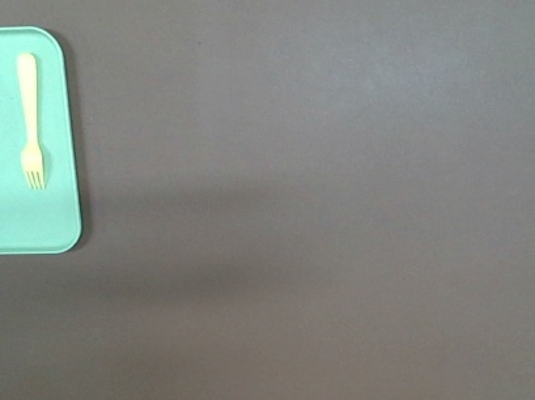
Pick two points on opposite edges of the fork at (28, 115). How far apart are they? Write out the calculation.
Real size ≈ 15.7 cm
Opposite edges: (24, 52), (34, 188)
Size in pixels = √((34 − 24)² + (188 − 52)²) = 136 px
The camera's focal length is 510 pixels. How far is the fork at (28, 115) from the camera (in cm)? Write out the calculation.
Depth = focal length × real size / size in pixels = 510 × 15.7 / 136 = 58.9 cm
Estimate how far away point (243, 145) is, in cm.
59.9
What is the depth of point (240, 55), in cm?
57.8
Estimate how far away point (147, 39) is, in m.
0.577
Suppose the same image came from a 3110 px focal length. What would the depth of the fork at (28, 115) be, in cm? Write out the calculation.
Depth = focal length × real size / size in pixels = 3110 × 15.7 / 136 = 359.0 cm
